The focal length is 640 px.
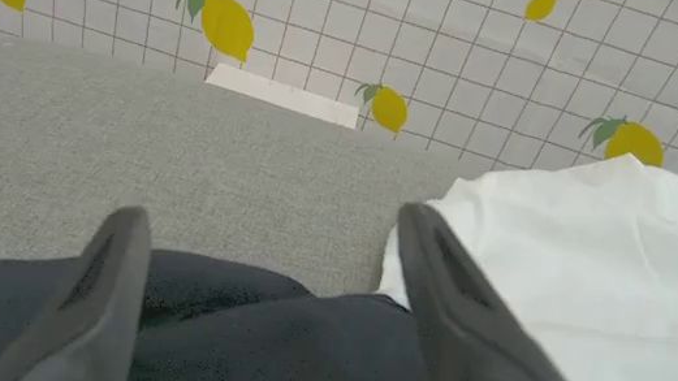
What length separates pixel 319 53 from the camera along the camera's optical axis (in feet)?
2.98

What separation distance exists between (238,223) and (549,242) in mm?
156

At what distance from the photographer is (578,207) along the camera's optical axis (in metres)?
0.35

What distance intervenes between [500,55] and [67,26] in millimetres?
628

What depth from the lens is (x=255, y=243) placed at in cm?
28.6

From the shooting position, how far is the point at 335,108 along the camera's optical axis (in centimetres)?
92.4

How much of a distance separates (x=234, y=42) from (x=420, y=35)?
260mm

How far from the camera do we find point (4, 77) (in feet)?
1.17

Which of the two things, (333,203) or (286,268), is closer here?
(286,268)

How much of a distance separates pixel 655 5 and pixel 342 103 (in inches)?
16.00

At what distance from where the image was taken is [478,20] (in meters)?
0.86

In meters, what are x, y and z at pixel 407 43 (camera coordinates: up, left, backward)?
(0.201, -0.090, -0.887)

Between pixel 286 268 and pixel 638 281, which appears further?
pixel 638 281

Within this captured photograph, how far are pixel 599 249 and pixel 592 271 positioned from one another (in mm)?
16

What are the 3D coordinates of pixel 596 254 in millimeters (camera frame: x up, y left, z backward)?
(-31, -126, -338)

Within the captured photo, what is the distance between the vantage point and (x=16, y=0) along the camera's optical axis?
0.91 meters

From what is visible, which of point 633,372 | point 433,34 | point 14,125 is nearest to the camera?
point 633,372

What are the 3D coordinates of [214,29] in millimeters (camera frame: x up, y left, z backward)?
(234, 181, -904)

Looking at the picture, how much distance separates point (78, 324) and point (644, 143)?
95.1 centimetres

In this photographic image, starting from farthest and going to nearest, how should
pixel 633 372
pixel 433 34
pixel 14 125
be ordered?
pixel 433 34, pixel 14 125, pixel 633 372

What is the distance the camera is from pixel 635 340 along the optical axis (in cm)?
28.2

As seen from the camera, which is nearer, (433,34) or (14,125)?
(14,125)

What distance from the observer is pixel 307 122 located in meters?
0.41
